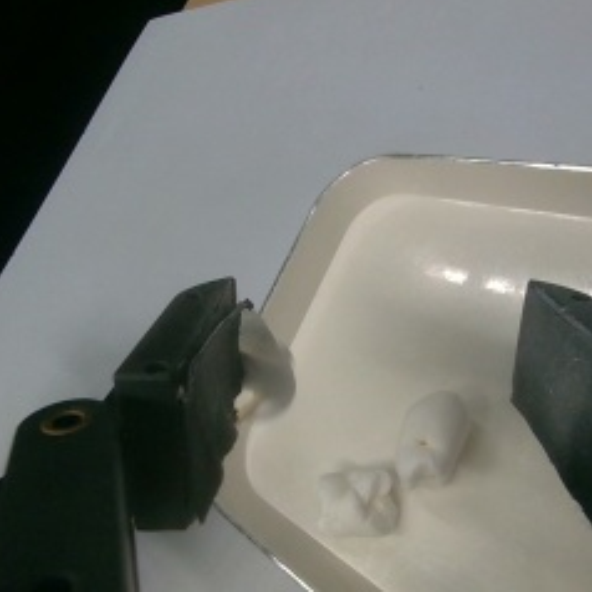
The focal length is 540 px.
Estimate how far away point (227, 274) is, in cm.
27.9
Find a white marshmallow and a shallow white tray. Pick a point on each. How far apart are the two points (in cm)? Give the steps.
White marshmallow: pixel (436, 424), depth ≈ 15.7 cm
Shallow white tray: pixel (434, 230), depth ≈ 21.2 cm
Offset across the image ≈ 6.3 cm
Depth offset = 21.2 − 15.7 = 5.5 cm
Total distance = √(offset across the image² + depth offset²) = √(6.3² + 5.5²) = 8.4 cm
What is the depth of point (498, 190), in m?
0.193
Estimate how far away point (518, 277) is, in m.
0.183
